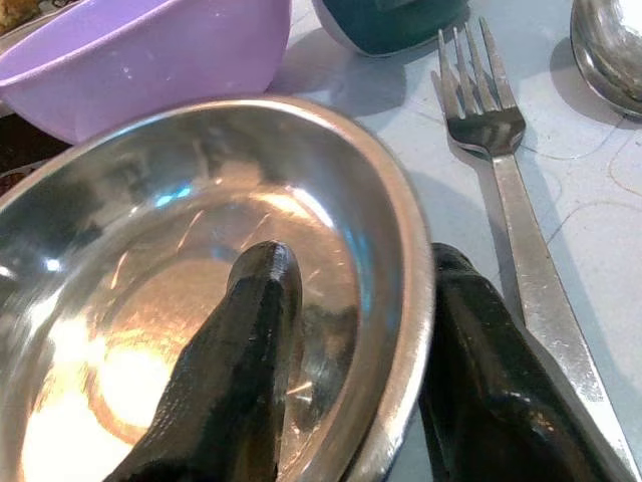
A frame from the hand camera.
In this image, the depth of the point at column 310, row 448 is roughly 9.0 cm.
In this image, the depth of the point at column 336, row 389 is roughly 9.9 cm.
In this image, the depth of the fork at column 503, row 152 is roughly 12.2 cm.
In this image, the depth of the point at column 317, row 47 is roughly 22.2 cm.
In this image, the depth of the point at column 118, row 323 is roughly 14.2 cm.
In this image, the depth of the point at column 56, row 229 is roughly 15.2 cm.
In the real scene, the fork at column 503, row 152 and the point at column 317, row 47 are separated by 13.8 cm, point to point.
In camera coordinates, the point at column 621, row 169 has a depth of 11.2 cm.
